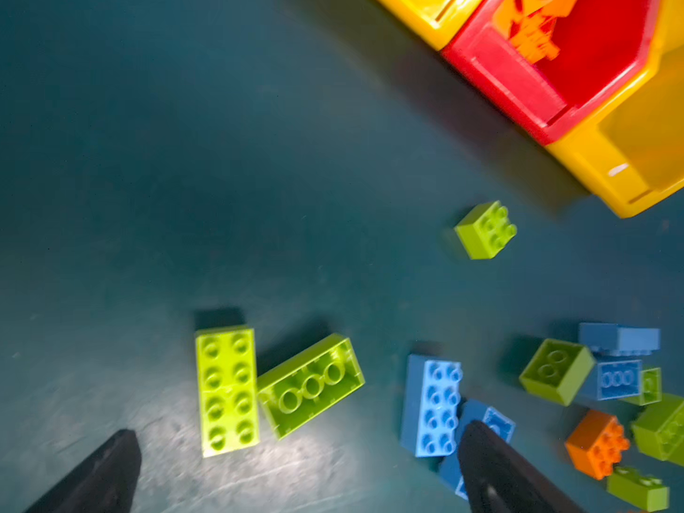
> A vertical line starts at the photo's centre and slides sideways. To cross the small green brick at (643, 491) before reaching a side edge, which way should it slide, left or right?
Right
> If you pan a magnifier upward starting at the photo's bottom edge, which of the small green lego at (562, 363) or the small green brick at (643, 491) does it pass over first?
The small green brick
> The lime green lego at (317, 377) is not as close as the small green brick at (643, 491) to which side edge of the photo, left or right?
Right
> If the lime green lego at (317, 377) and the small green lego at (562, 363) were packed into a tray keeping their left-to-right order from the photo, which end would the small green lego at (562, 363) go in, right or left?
Right
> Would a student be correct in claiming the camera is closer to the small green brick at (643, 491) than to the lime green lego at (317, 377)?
No
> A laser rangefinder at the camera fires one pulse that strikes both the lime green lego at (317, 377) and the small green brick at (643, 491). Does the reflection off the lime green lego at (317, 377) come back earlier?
Yes
